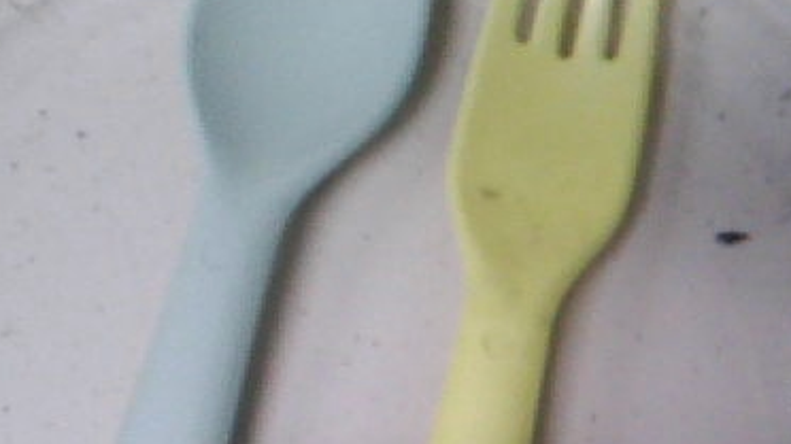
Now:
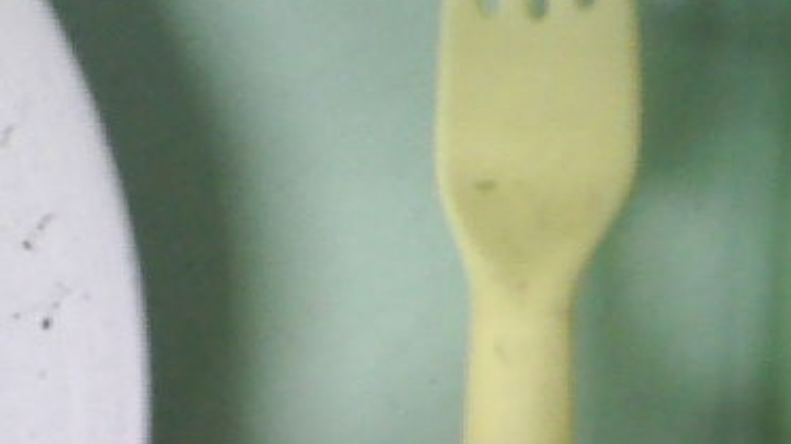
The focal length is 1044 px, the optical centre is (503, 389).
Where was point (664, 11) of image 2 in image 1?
out of view
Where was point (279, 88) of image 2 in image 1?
out of view
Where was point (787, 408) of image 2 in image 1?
out of view
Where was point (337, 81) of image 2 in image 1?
out of view
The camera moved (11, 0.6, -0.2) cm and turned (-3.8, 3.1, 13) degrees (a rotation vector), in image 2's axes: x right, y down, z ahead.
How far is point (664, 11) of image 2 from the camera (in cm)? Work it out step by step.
Same point in image 1: out of view, so can't triangulate
Depth by eye ≈ 14.5 cm
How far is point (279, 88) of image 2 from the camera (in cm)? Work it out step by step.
Same point in image 1: out of view, so can't triangulate
Depth by eye ≈ 14.7 cm
